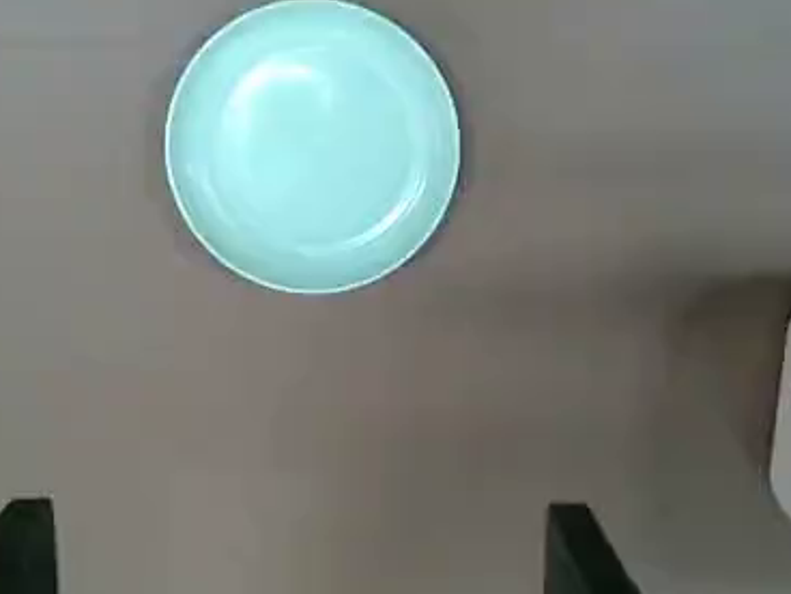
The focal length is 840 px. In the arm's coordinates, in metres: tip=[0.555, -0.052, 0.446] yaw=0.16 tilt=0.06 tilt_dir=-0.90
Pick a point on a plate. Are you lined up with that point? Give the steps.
Plate: pixel (314, 125)
Spot straight below the gripper: (331, 207)
Offset right in the image ≈ -0.011 m
Offset up in the image ≈ 0.057 m
Image right, in the arm's axes = (cos(yaw), sin(yaw)) = (cos(0.16), sin(0.16)) = (0.987, 0.159)
Image up, in the arm's axes = (-sin(yaw), cos(yaw)) = (-0.159, 0.987)
Move = offset right × image right + offset up × image up = -0.011 × (0.987, 0.159) + 0.057 × (-0.159, 0.987) = (-0.020, 0.055) m
Target = tip + move = (0.555, -0.052) + (-0.020, 0.055) = (0.535, 0.003) m
Distance to move = √((-0.020)² + 0.055²) = 0.059 m
Lined up (within 0.02 m)? 0.059 ≥ 0.02, so no
